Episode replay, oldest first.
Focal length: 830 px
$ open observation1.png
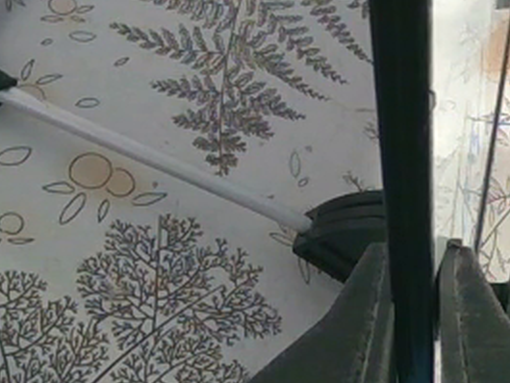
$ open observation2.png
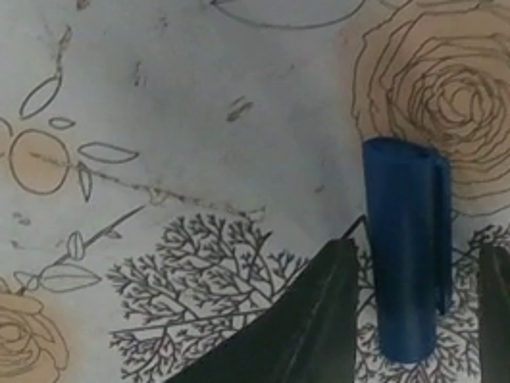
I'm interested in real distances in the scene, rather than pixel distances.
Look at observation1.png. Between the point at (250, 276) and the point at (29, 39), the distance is 3.4 inches.
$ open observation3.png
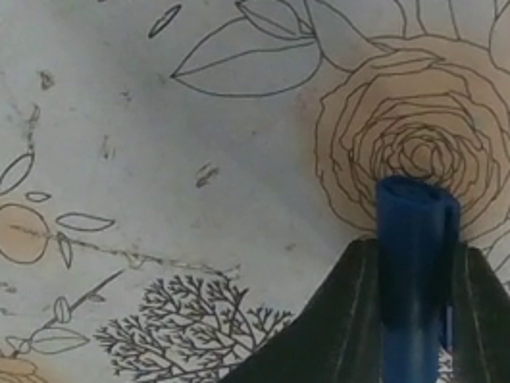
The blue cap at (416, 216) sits 5.3 inches from the camera.
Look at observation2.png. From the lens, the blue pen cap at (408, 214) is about 5.5 inches away.
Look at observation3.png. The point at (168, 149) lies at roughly 6.0 inches from the camera.
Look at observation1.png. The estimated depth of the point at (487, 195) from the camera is 11.3 inches.
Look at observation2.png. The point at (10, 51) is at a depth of 6.0 inches.
